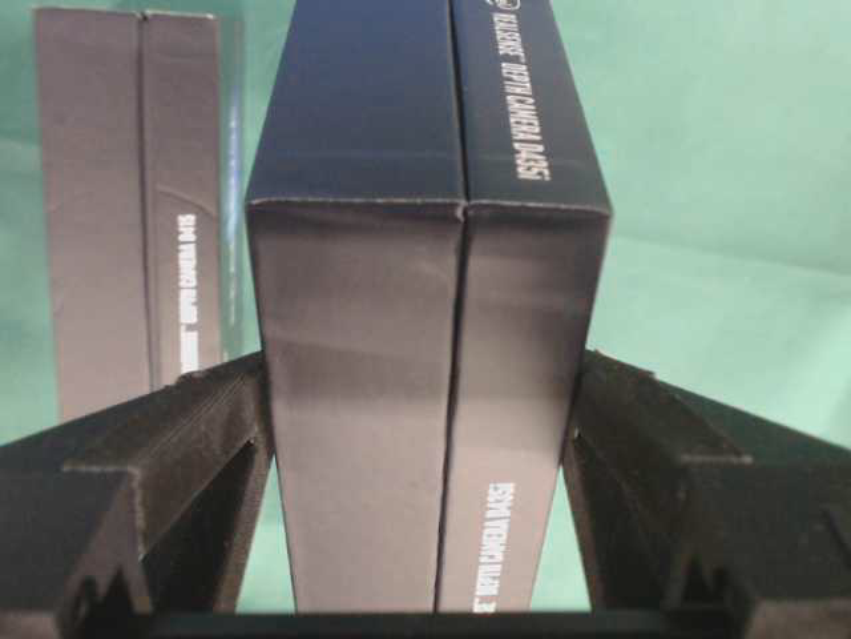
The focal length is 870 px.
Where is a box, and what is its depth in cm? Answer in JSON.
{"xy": [355, 192], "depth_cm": 10.5}
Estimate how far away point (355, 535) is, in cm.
15.3
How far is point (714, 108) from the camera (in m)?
0.374
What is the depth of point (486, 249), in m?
0.109
